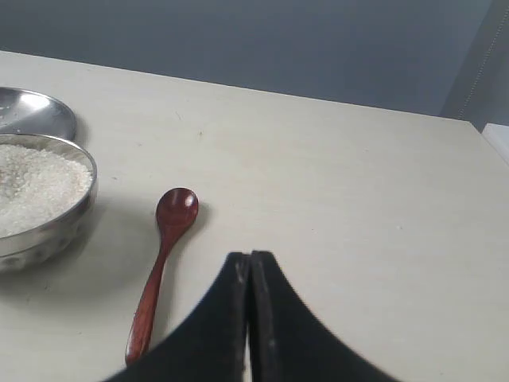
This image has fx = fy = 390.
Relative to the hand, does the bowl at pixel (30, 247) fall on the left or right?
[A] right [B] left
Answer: B
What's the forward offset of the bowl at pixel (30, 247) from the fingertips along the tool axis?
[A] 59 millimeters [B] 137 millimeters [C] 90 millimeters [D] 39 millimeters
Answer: B
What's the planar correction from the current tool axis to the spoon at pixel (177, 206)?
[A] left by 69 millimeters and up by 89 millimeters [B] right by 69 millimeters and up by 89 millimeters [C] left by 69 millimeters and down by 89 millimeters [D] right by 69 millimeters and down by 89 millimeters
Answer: C
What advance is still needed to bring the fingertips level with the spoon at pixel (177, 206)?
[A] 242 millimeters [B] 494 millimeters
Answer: A
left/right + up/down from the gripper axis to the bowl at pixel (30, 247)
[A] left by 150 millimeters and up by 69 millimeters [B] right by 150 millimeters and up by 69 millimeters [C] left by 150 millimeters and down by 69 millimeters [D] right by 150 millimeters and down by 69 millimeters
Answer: C
